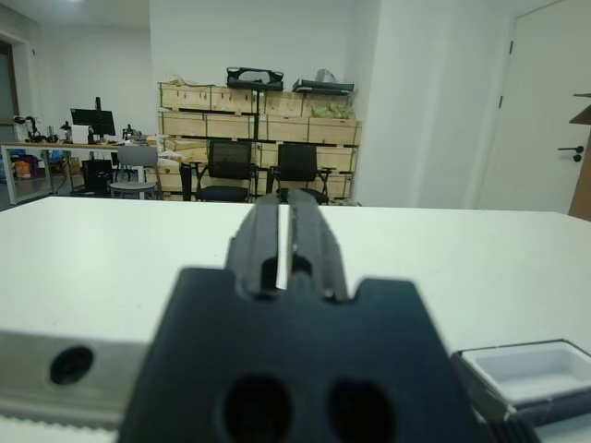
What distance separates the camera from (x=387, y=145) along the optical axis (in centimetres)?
285.4

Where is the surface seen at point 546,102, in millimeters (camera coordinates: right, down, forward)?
(2243, -1011, 2221)

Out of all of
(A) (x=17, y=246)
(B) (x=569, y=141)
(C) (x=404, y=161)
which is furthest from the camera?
(C) (x=404, y=161)

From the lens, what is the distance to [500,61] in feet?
8.641

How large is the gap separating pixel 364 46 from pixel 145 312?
3.306 meters

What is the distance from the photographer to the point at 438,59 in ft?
8.654

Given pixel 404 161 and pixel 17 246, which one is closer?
pixel 17 246

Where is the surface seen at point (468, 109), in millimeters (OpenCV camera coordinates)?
(1926, -1158, 2759)

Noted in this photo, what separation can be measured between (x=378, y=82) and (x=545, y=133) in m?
1.484

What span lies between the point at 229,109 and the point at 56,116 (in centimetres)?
290.2

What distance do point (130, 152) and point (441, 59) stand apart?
3.268 meters

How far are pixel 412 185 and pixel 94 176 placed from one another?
3758 mm

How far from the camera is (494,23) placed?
2.546 metres

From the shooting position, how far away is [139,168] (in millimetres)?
2922

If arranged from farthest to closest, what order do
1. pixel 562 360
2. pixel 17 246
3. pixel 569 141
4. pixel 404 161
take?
pixel 404 161, pixel 569 141, pixel 17 246, pixel 562 360

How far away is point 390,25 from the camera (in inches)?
100.71

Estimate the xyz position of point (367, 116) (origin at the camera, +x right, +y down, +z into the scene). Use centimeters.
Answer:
(90.0, -108.1, 277.1)

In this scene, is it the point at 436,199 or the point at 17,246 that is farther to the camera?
the point at 436,199

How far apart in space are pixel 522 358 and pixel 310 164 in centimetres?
270.8

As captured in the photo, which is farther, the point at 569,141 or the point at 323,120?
the point at 323,120

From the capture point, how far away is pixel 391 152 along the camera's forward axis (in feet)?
9.425

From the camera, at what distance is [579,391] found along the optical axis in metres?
0.161

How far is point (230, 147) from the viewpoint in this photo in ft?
9.228
